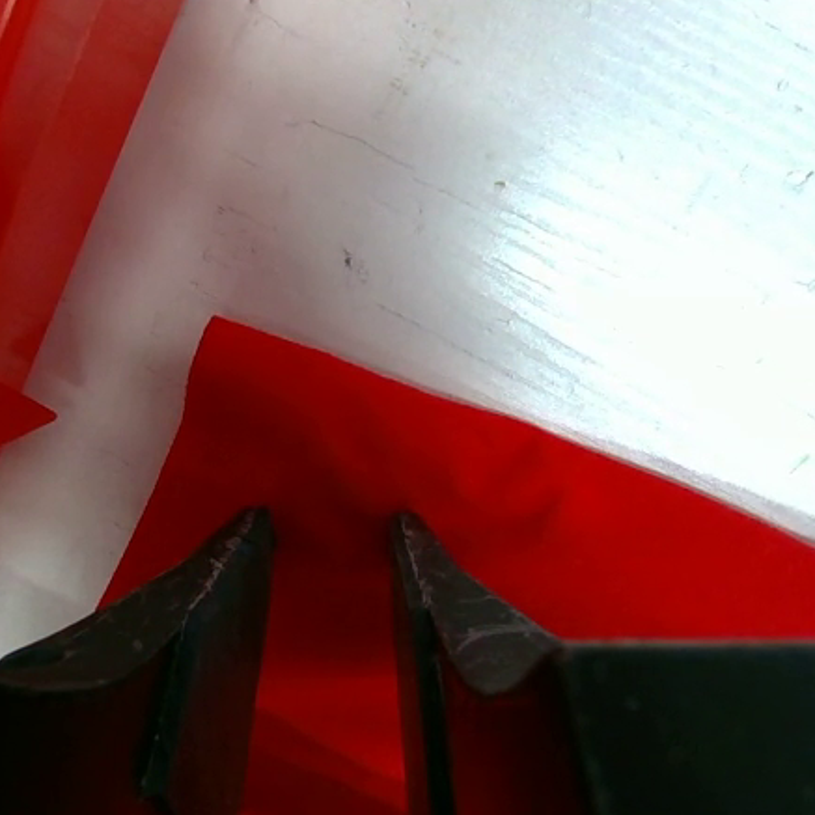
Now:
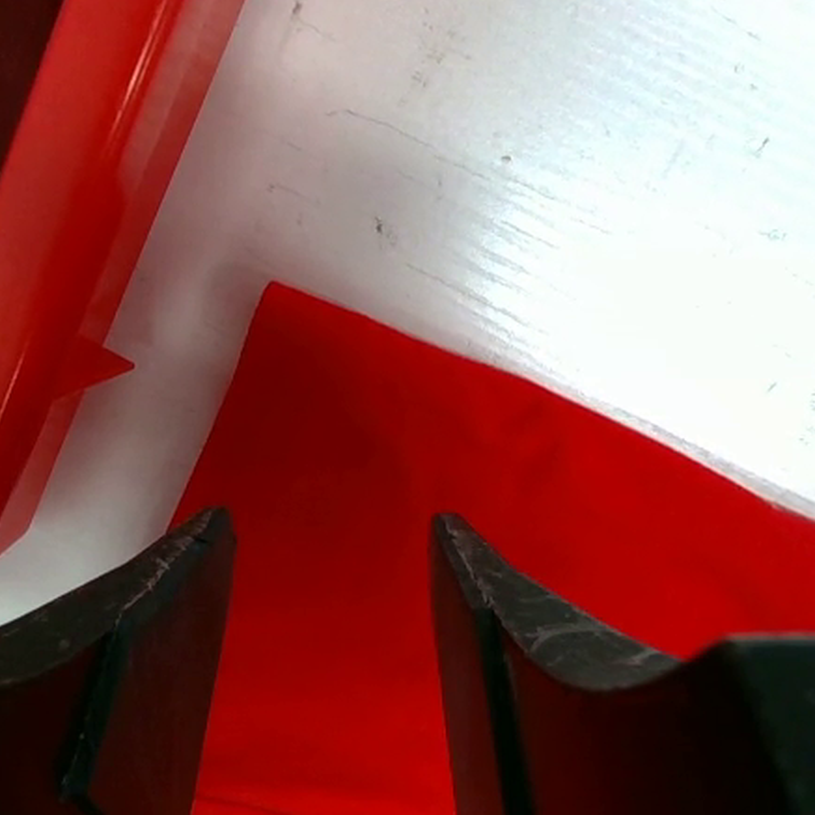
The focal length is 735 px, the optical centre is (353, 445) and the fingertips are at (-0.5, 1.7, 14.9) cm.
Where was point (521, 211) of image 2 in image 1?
[516, 248]
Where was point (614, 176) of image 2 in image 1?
[628, 209]
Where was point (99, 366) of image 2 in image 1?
[18, 418]
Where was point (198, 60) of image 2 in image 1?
[113, 43]
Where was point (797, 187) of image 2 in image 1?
out of view
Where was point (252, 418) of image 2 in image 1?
[197, 475]
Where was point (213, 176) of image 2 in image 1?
[152, 194]
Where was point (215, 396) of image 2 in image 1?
[157, 449]
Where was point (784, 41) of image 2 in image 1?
out of view
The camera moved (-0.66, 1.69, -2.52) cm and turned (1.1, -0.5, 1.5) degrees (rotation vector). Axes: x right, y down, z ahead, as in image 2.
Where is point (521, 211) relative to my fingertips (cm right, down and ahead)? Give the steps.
Same point in image 1: (516, 248)
Lens distortion: small
With the camera's turn undone = (516, 248) rotated by (-1.1, 0.5, -1.5) degrees = (517, 258)
Shift in y = 258 - 211 = 47 px
Pixels from centre = 258 - 445 = -187 px
Depth = (focal length × move down - pixels from centre × move ahead) / shift = (735 × 1.69 - (-187) × (-2.52)) / 47 = (1242.15 - 471.24) / 47 = 770.91 / 47 = 16.4 cm
Right of the camera = (x - centre x) × depth / focal length = (521 - 353) × 16.4 / 735 = 3.7 cm
Down from the camera = (y - centre y) × depth / focal length = (211 - 445) × 16.4 / 735 = -5.2 cm
From the fingertips = (right, down, depth) - fingertips = (3.7, -5.2, 16.4) - (-0.5, 1.7, 14.9) = (4.2, -6.9, 1.5) cm
If I closed now, would that point be between the fingertips? no
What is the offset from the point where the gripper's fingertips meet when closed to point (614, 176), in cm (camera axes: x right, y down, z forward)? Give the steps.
Same point in image 1: (628, 209)
Lens distortion: small
With the camera's turn undone = (628, 209) rotated by (-1.1, 0.5, -1.5) degrees = (628, 217)
Shift in y = 217 - 176 = 41 px
Pixels from centre = 217 - 445 = -228 px
Depth = (focal length × move down - pixels from centre × move ahead) / shift = (735 × 1.69 - (-228) × (-2.52)) / 41 = (1242.15 - 574.56) / 41 = 667.59 / 41 = 16.3 cm
Right of the camera = (x - centre x) × depth / focal length = (614 - 353) × 16.3 / 735 = 5.8 cm
Down from the camera = (y - centre y) × depth / focal length = (176 - 445) × 16.3 / 735 = -6.0 cm
From the fingertips = (right, down, depth) - fingertips = (5.8, -6.0, 16.3) - (-0.5, 1.7, 14.9) = (6.3, -7.7, 1.4) cm
If I closed now, would that point be between the fingertips? no
